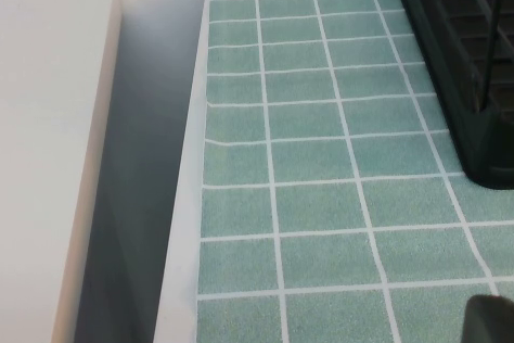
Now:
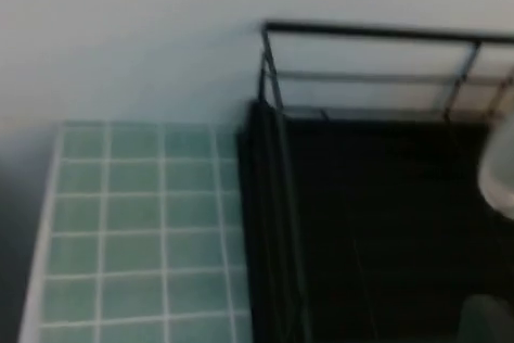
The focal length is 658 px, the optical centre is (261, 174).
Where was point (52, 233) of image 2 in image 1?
[211, 47]
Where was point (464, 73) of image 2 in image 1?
out of view
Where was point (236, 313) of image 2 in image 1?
[419, 95]
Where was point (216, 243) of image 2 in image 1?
[385, 47]
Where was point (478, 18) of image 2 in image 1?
out of view
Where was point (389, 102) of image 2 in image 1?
out of view
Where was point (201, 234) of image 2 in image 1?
[367, 42]
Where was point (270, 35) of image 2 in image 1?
out of view
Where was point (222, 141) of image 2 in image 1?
out of view
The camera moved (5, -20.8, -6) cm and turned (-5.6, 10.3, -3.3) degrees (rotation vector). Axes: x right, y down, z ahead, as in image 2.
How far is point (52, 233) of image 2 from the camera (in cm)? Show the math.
In image 1: (211, 47)
Lens distortion: small
With the camera's turn undone = (211, 47) rotated by (5.6, -10.3, 3.3) degrees = (96, -33)
Shift in y = -33 - 233 = -266 px
Pixels from centre = -33 - 174 = -207 px
Depth = (focal length * move down - pixels from centre * move ahead) / shift = (658 * (-20.8) - (-207) * (-6)) / (-266) = (-13686.4 - 1242) / (-266) = -14928.4 / (-266) = 56.1 cm
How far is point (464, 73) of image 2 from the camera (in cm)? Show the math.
In image 1: out of view, so can't triangulate
Depth by eye: about 62.8 cm
